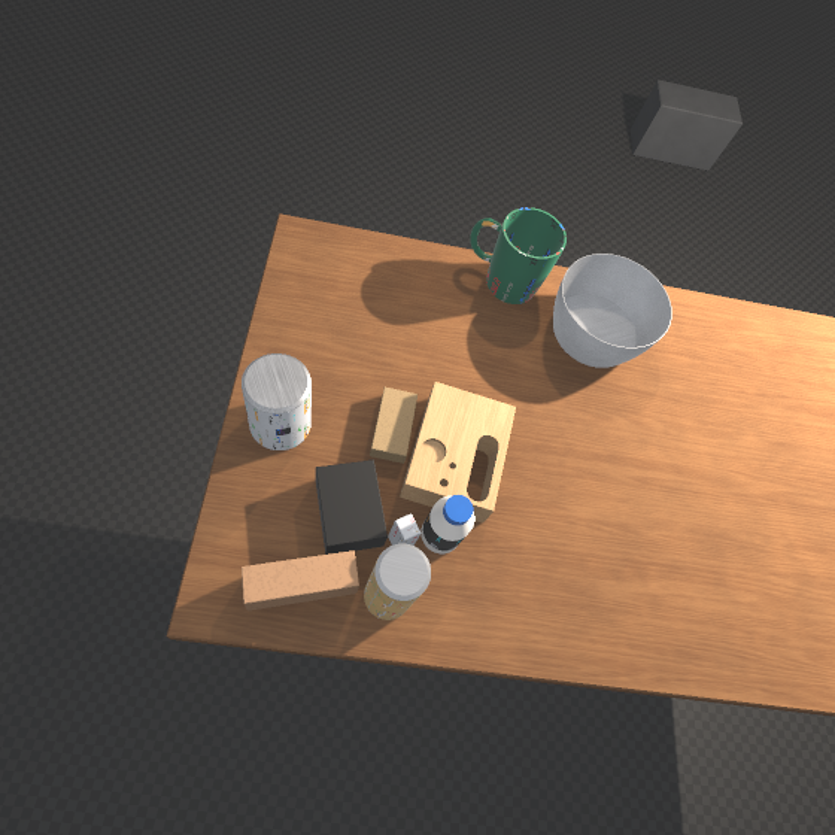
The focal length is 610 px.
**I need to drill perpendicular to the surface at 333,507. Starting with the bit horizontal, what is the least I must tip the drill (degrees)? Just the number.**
90

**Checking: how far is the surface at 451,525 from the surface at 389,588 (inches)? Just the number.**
4.5

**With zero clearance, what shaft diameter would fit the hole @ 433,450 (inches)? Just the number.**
1.2

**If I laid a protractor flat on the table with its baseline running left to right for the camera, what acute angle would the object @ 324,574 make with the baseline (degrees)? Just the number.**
10

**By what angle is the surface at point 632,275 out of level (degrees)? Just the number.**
84

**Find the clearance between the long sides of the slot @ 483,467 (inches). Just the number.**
1.0

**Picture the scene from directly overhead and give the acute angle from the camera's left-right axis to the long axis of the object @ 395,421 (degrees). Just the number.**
81

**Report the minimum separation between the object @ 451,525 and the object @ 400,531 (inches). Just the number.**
0.6

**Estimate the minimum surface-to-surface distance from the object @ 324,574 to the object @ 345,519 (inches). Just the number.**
0.4

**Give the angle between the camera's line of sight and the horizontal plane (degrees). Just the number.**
63

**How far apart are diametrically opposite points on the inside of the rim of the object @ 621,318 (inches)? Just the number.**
6.0

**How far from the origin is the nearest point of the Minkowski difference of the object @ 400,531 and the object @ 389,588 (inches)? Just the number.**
0.8

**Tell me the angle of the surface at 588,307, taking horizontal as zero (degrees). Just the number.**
0

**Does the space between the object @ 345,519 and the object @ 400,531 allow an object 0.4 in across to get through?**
nope

